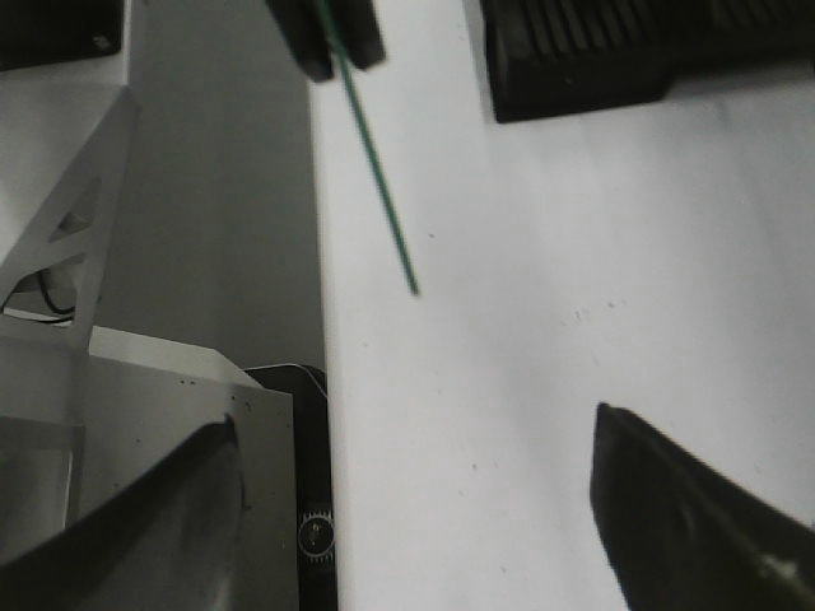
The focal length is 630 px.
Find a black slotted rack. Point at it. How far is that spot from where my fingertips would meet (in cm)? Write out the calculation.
Where the fingertips would meet: pixel (419, 462), depth ≈ 11.7 cm
Black slotted rack: pixel (562, 56), depth ≈ 32.7 cm
Forward = object depth - fingertip depth = 32.7 - 11.7 = 21.0 cm
Right of the fingertips ≈ 7.9 cm
Down from the fingertips ≈ -15.3 cm
Straight-line distance = √(forward² + right² + down²) = √(21.0² + 7.9² + (-15.3)²) = 27.2 cm
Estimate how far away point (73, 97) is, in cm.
40.3
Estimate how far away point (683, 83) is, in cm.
35.5
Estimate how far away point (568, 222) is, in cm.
32.7
